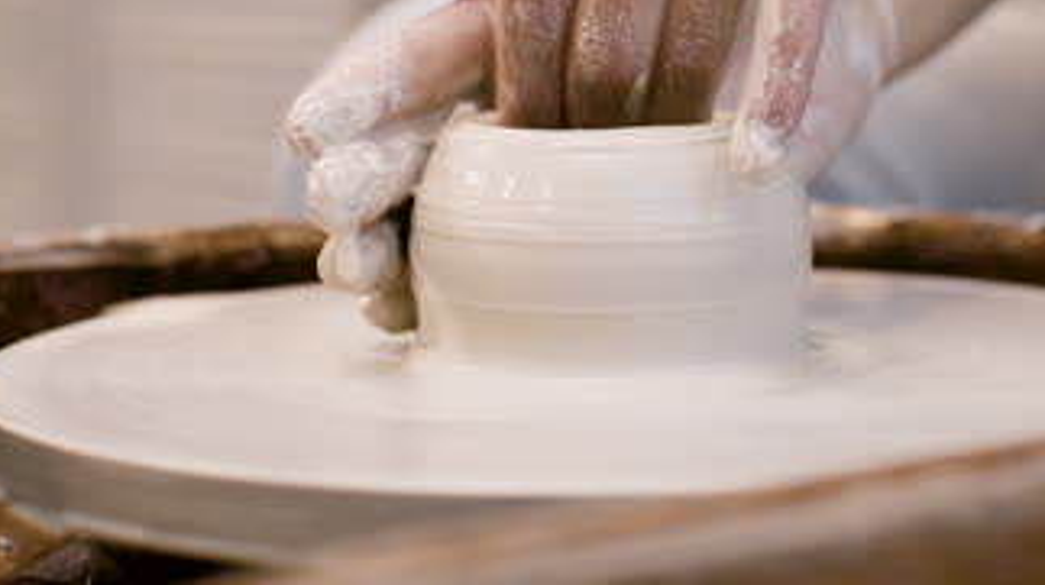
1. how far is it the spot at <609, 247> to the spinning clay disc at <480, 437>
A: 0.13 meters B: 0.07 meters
B: 0.07 meters
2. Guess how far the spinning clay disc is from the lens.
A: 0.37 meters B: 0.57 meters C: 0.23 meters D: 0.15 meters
B: 0.57 meters
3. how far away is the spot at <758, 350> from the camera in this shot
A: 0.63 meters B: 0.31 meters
A: 0.63 meters
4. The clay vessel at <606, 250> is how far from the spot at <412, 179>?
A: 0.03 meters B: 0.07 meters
B: 0.07 meters
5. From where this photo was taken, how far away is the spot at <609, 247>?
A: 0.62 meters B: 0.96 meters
A: 0.62 meters
